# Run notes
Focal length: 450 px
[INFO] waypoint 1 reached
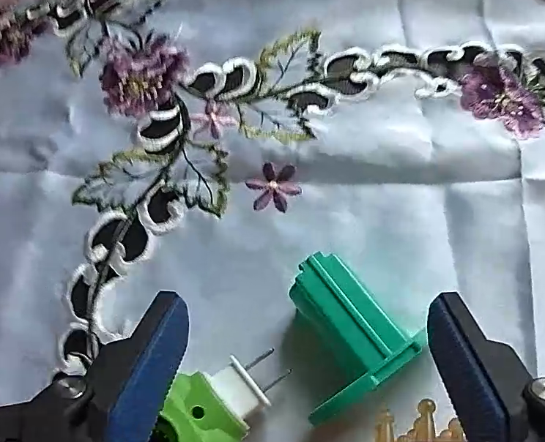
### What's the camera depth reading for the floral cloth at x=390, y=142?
Approximately 243 millimeters

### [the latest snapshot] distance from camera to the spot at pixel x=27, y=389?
Approximately 202 millimeters

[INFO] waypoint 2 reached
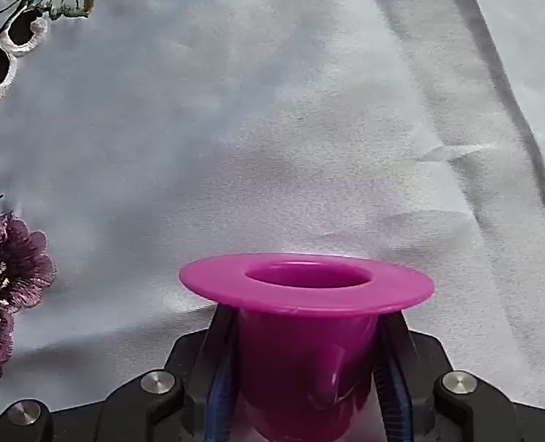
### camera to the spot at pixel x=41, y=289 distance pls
Approximately 134 millimeters

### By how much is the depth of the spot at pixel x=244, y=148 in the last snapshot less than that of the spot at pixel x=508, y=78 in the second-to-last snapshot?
108 millimeters

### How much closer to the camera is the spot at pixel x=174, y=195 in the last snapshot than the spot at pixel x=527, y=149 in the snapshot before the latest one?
89 millimeters

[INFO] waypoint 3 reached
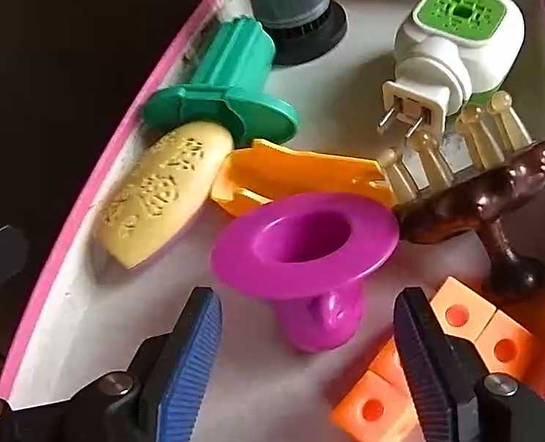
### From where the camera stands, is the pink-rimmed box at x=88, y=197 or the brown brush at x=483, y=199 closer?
The brown brush

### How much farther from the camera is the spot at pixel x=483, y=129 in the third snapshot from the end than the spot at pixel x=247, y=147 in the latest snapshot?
38 millimeters

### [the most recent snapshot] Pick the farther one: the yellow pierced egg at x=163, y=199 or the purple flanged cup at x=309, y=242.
The yellow pierced egg

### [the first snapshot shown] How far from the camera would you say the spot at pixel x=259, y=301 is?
Approximately 216 millimeters

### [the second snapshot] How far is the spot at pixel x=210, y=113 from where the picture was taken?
Approximately 149 millimeters

